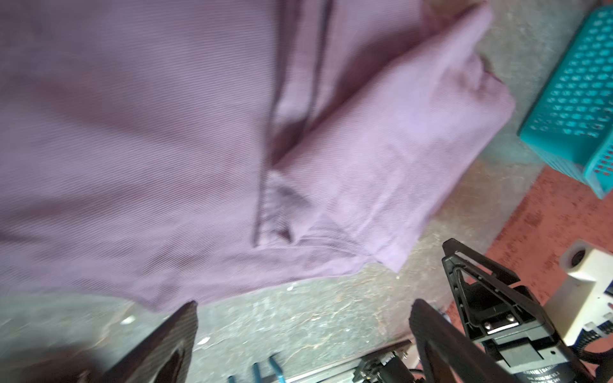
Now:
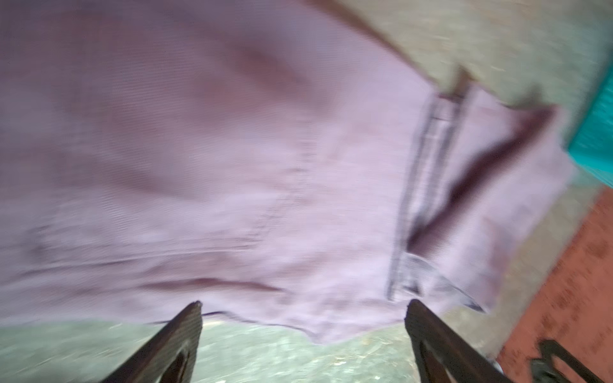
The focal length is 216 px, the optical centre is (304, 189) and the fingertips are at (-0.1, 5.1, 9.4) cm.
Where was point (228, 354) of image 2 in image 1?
[213, 314]
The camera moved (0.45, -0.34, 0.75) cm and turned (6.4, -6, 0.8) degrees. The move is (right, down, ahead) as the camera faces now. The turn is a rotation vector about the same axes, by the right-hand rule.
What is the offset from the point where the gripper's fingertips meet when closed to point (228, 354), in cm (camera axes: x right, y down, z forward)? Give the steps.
Match in image 1: (213, 314)
Lens distortion: small, but non-square pixels can throw off triangulation
Estimated depth ≈ 20.4 cm
Right of the camera ≈ -7.2 cm
Down from the camera ≈ 14.6 cm
From the fingertips = (right, down, depth) − fingertips = (-7.2, 14.6, 20.4) − (-0.1, 5.1, 9.4) = (-7.1, 9.5, 11.0) cm
Would the fingertips close on that exact spot? no
